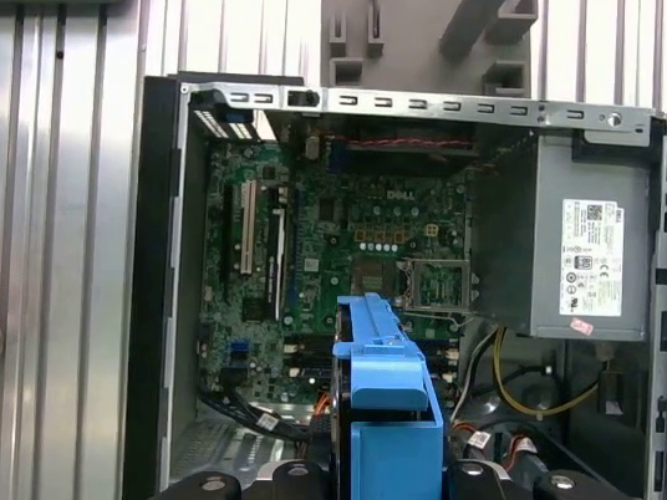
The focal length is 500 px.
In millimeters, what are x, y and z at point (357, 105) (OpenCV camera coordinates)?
(15, -91, 310)

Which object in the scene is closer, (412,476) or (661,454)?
(412,476)

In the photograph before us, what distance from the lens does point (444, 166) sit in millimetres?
370

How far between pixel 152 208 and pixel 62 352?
0.858 feet

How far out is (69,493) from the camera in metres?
0.480

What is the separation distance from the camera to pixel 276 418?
15.35 inches

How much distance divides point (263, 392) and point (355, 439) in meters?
0.368

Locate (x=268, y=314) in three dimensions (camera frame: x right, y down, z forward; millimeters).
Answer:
(-52, 51, 396)

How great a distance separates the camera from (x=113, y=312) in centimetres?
48.3

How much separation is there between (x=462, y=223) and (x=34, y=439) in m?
0.461

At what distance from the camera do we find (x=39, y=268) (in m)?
0.483

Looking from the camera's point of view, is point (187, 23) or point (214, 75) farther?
point (187, 23)

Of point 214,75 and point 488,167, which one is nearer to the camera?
point 214,75

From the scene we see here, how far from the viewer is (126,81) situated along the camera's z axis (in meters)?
0.487

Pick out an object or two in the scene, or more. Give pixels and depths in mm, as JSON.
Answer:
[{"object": "grey power supply", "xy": [584, 256], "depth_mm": 326}, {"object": "blue bracket", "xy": [385, 417], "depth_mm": 117}]

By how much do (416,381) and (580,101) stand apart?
476 millimetres

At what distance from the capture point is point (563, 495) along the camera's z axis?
0.105 m

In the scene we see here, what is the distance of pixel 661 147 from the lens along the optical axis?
1.042 ft
